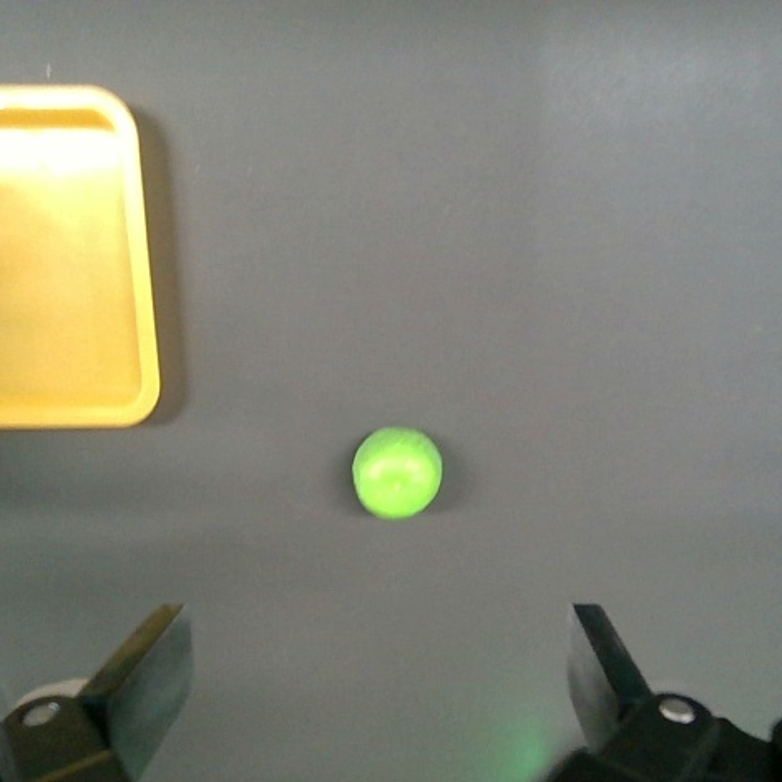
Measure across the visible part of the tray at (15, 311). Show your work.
True span ≈ 26.9 cm
Opposite edges: (16, 87), (16, 425)
Span in pixels = 425 − 87 = 338 px
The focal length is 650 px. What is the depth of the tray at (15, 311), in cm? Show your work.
Depth = focal length × true span ÷ span in pixels = 650 × 26.9 ÷ 338 = 51.7 cm
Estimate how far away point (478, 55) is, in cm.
51.1
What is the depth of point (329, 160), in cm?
52.6
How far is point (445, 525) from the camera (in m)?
0.597
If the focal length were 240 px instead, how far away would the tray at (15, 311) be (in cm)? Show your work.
Depth = focal length × true span ÷ span in pixels = 240 × 26.9 ÷ 338 = 19.1 cm
